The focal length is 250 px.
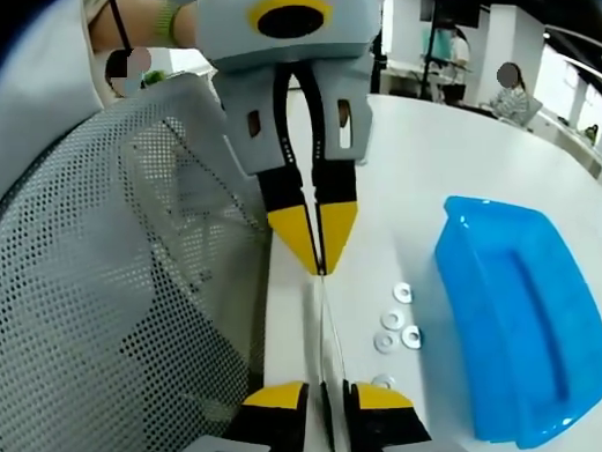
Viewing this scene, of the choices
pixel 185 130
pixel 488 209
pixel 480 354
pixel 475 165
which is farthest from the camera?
pixel 475 165

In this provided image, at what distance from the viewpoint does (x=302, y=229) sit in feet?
0.434

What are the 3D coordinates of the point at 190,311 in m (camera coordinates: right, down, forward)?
(-0.080, 0.057, 0.152)

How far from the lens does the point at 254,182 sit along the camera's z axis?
9.57 inches

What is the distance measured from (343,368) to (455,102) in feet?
8.344

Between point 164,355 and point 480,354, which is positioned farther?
point 164,355

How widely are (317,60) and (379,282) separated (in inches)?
5.80

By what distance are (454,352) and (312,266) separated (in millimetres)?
110

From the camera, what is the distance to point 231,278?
0.187m

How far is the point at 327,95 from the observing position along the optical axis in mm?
106

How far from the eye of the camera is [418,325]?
0.451 feet

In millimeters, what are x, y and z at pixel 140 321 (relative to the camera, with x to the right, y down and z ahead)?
(-107, 56, 125)

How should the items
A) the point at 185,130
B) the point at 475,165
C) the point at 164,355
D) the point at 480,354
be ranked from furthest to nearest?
the point at 475,165, the point at 185,130, the point at 164,355, the point at 480,354

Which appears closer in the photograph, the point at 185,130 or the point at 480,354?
the point at 480,354

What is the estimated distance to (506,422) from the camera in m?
0.054

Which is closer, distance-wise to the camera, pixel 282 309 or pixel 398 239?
pixel 282 309

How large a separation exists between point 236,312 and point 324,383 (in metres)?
0.090

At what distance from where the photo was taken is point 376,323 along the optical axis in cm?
14.3

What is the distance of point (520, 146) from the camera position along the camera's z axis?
1.374 feet

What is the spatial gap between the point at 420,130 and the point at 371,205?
278 mm

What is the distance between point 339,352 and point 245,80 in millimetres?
160

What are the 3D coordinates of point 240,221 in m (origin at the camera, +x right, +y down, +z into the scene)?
(-0.054, -0.005, 0.214)

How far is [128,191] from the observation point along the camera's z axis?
135mm
